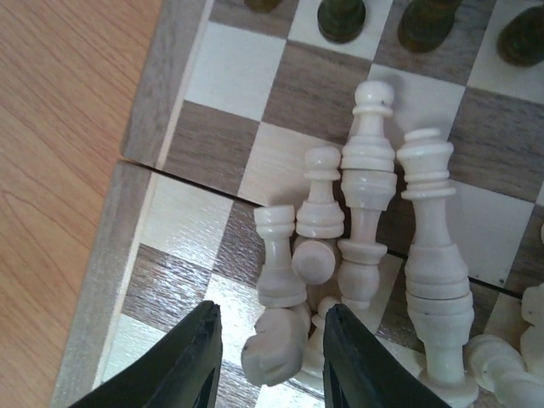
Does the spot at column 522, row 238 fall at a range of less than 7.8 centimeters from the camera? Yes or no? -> No
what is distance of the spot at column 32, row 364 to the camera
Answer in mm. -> 169 millimeters
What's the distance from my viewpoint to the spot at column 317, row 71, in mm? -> 114 millimeters
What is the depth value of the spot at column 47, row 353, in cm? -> 16.7 centimeters
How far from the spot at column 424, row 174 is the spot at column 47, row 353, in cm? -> 19.3 centimeters
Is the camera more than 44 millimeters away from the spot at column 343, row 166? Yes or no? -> Yes
